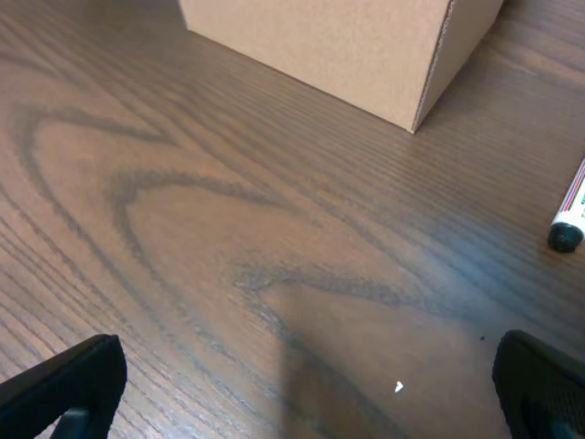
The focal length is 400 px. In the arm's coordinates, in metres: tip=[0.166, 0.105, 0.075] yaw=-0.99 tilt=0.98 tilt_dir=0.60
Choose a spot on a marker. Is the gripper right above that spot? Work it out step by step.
Marker: pixel (574, 215)
Going straight down, the gripper lands at: (311, 405)
Gap right in the picture ≈ 0.129 m
Gap up in the picture ≈ 0.083 m
Picture right, in the arm's axes = (cos(yaw), sin(yaw)) = (cos(-0.99), sin(-0.99)) = (0.549, -0.836)
Picture up, in the arm's axes = (-sin(yaw), cos(yaw)) = (0.836, 0.549)
Move = gap right × picture right + gap up × picture up = 0.129 × (0.549, -0.836) + 0.083 × (0.836, 0.549) = (0.140, -0.062) m
Goal = tip + move = (0.166, 0.105) + (0.140, -0.062) = (0.306, 0.043) m
Length of the move = √(0.140² + (-0.062)²) = 0.153 m
Lined up (within 0.02 m)? 0.153 ≥ 0.02, so no
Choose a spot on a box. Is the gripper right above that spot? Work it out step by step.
Box: pixel (379, 50)
Going straight down, the gripper lands at: (311, 405)
Gap right in the picture ≈ 0.037 m
Gap up in the picture ≈ 0.165 m
Picture right, in the arm's axes = (cos(yaw), sin(yaw)) = (cos(-0.99), sin(-0.99)) = (0.549, -0.836)
Picture up, in the arm's axes = (-sin(yaw), cos(yaw)) = (0.836, 0.549)
Move = gap right × picture right + gap up × picture up = 0.037 × (0.549, -0.836) + 0.165 × (0.836, 0.549) = (0.158, 0.060) m
Goal = tip + move = (0.166, 0.105) + (0.158, 0.060) = (0.324, 0.165) m
Length of the move = √(0.158² + 0.060²) = 0.169 m
Lined up (within 0.02 m)? 0.169 ≥ 0.02, so no
